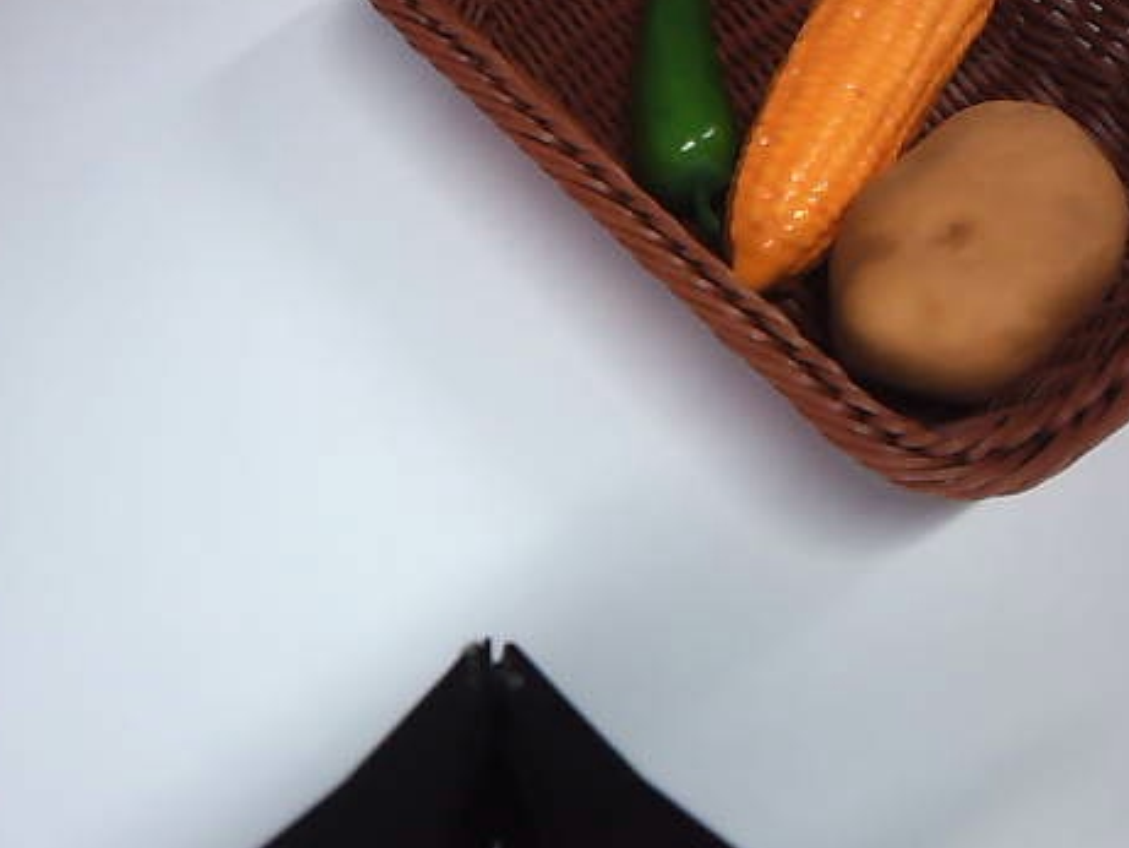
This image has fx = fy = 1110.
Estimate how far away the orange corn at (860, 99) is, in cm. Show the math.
True span ≈ 4.0 cm
Endpoints: (790, 56), (912, 132)
Span in the image = sqrt((912 - 790)^2 + (132 - 56)^2) = 144 px
Distance from the camera = focal length * true span / span in the image = 1110 * 4.0 / 144 = 30.8 cm
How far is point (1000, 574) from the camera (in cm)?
30.8
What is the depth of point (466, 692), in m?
0.11
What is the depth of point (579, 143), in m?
0.31
